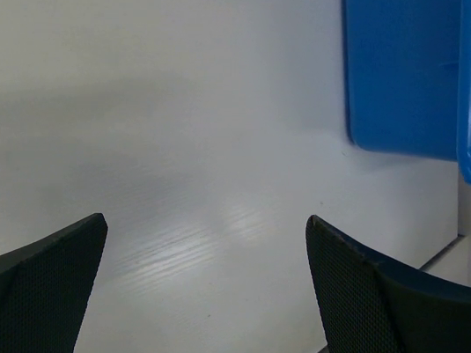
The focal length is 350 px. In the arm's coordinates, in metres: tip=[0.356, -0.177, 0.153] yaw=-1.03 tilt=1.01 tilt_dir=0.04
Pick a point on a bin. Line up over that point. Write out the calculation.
Bin: pixel (414, 19)
Where the gripper would land: (100, 197)
Gap right in the image ≈ 0.284 m
Gap up in the image ≈ 0.172 m
Image right, in the arm's axes = (cos(yaw), sin(yaw)) = (cos(-1.03), sin(-1.03)) = (0.515, -0.857)
Image up, in the arm's axes = (-sin(yaw), cos(yaw)) = (0.857, 0.515)
Move = gap right × image right + gap up × image up = 0.284 × (0.515, -0.857) + 0.172 × (0.857, 0.515) = (0.294, -0.155) m
Target = tip + move = (0.356, -0.177) + (0.294, -0.155) = (0.650, -0.332) m
Distance to move = √(0.294² + (-0.155)²) = 0.332 m
Already lined up (within 0.02 m)? 0.332 ≥ 0.02, so no
